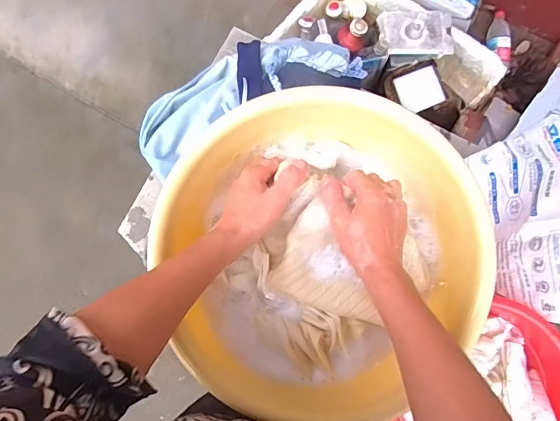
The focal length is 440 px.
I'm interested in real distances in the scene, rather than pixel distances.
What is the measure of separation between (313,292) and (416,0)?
1.110m

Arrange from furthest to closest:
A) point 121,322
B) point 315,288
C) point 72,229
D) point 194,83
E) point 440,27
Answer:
point 72,229, point 440,27, point 194,83, point 315,288, point 121,322

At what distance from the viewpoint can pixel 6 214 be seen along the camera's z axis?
1.447m

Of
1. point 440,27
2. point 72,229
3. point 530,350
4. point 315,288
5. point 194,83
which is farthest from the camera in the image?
point 72,229

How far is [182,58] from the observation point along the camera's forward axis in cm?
157.8

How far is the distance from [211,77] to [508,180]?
27.29 inches

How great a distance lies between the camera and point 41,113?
151.6cm

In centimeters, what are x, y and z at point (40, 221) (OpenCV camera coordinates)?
(-81.3, 3.7, 146.4)

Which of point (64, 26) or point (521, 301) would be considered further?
point (64, 26)

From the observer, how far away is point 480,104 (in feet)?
5.021

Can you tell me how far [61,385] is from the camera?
1.031 feet

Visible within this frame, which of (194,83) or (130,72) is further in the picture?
(130,72)

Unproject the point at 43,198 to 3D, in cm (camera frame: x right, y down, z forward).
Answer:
(-80.6, -4.0, 147.1)

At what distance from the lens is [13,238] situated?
4.728 feet

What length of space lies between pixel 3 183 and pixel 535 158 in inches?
60.63

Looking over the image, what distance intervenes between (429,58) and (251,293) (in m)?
0.954

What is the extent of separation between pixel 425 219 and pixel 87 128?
132.1 centimetres

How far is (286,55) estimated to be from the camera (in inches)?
38.86

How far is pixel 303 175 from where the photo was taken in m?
0.521

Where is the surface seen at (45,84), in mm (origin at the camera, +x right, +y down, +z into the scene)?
(-839, -447, 1555)

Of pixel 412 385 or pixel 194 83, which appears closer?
pixel 412 385

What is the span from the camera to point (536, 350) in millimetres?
827

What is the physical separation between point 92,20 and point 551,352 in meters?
1.717
